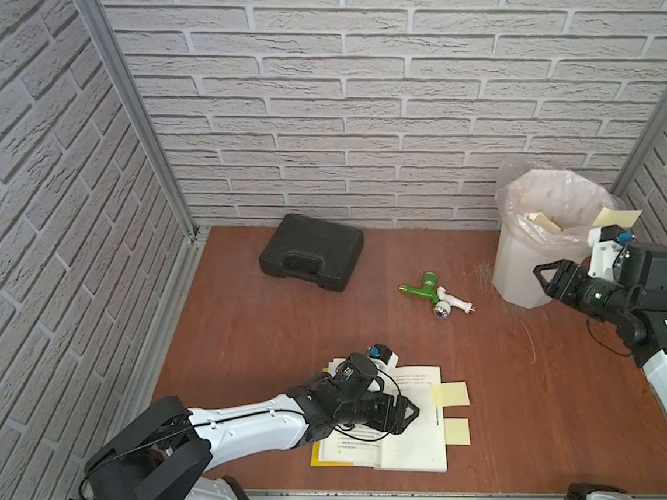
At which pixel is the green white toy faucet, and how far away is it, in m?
(430, 288), 1.078 m
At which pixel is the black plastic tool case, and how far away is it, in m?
(326, 253), 1.089 m
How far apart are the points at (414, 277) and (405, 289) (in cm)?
6.7
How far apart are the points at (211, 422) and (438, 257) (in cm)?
82.1
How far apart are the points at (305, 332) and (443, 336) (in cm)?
33.1
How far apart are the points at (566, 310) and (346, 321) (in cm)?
54.9
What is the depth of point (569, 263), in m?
0.675
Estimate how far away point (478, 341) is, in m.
1.009
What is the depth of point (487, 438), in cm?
86.4
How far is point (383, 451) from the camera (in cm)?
83.0
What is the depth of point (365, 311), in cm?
105.9
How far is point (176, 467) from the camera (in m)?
0.430
